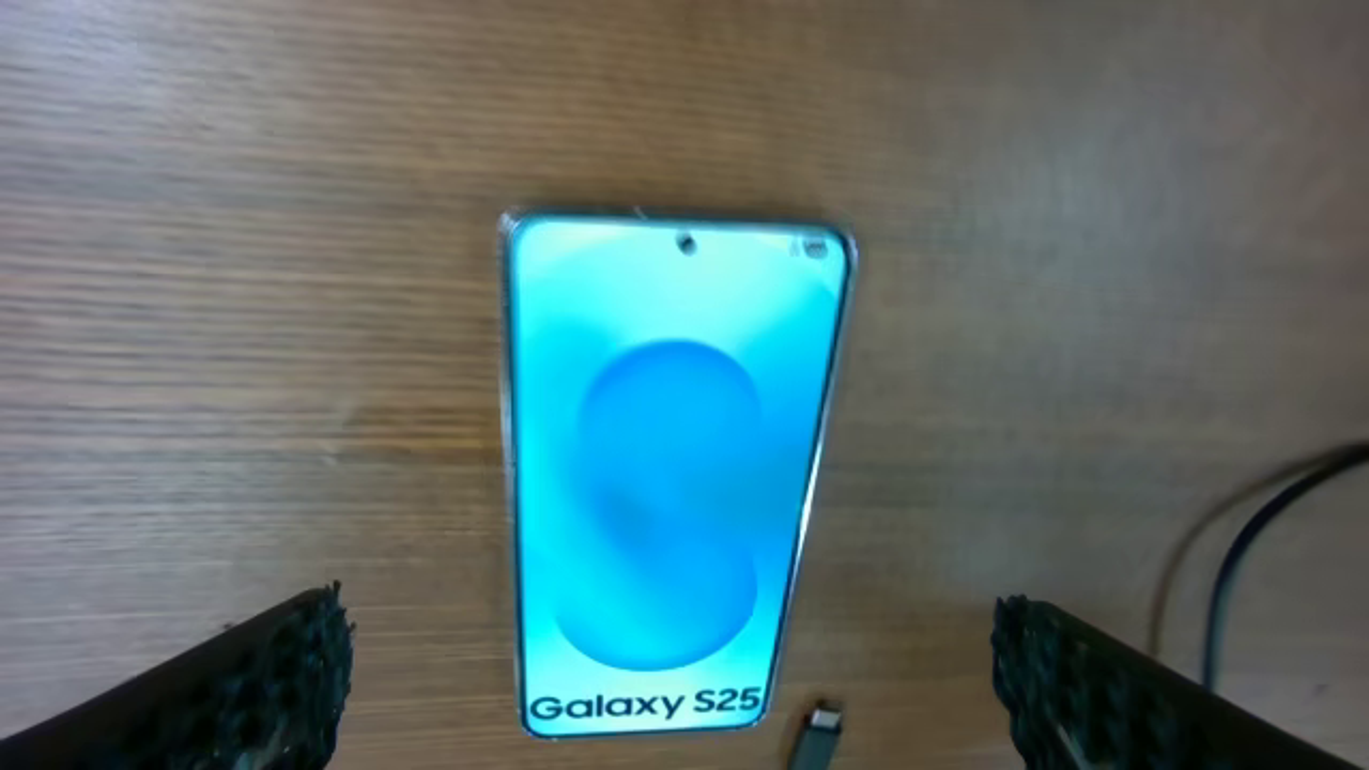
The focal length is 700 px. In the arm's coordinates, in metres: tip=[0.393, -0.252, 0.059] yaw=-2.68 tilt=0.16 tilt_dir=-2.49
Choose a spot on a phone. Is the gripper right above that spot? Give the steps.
Phone: pixel (672, 313)
Spot straight below the gripper: (635, 423)
Offset right in the picture ≈ 0.008 m
Offset up in the picture ≈ 0.025 m
Picture right, in the arm's axes = (cos(yaw), sin(yaw)) = (cos(-2.68), sin(-2.68)) = (-0.895, -0.445)
Picture up, in the arm's axes = (-sin(yaw), cos(yaw)) = (0.445, -0.895)
Move = offset right × picture right + offset up × picture up = 0.008 × (-0.895, -0.445) + 0.025 × (0.445, -0.895) = (0.004, -0.026) m
New position = tip + move = (0.393, -0.252) + (0.004, -0.026) = (0.397, -0.278) m
Length of the move = √(0.004² + (-0.026)²) = 0.026 m
Lined up (within 0.02 m)? 0.026 ≥ 0.02, so no
